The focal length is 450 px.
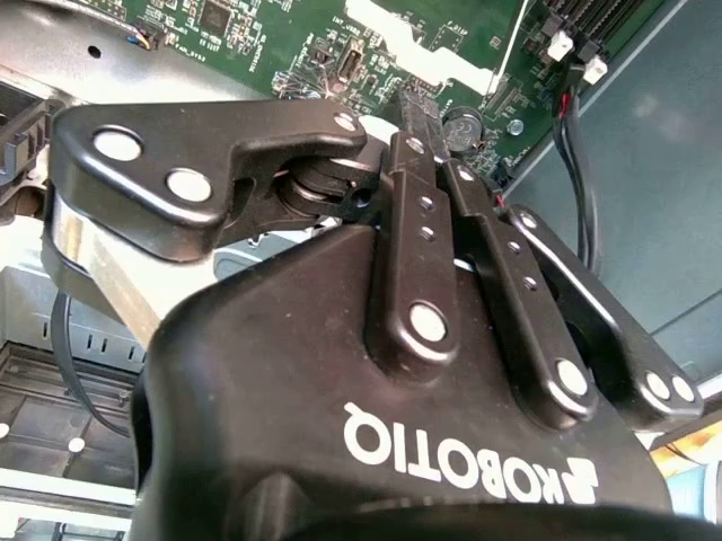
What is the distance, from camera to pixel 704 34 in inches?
6.52

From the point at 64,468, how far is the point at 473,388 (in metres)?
0.21

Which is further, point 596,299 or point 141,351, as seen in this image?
point 141,351

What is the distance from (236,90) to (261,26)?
4.1 cm

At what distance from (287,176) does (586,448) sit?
0.261 ft

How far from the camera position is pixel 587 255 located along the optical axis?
164mm

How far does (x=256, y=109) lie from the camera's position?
94 mm

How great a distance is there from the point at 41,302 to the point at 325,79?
6.10 inches

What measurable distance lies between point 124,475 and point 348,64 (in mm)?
210

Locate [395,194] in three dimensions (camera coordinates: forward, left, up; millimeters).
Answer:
(91, -7, 15)

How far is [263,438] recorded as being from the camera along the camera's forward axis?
0.158 ft

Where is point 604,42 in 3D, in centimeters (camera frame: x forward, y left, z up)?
(19.2, -10.5, 9.8)

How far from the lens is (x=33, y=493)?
157 mm

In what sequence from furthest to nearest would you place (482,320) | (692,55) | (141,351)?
(141,351) > (692,55) > (482,320)

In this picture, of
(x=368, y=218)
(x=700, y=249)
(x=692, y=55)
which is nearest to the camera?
(x=368, y=218)

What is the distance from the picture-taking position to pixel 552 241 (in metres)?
0.11

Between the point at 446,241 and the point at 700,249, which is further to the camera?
the point at 700,249

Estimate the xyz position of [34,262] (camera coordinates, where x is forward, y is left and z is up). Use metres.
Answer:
(0.175, 0.128, 0.003)

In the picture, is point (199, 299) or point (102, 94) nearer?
point (199, 299)

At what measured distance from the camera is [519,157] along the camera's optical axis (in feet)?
0.77

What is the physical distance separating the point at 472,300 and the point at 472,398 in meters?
0.02

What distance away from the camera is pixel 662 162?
162 millimetres

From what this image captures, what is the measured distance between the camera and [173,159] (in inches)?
2.83
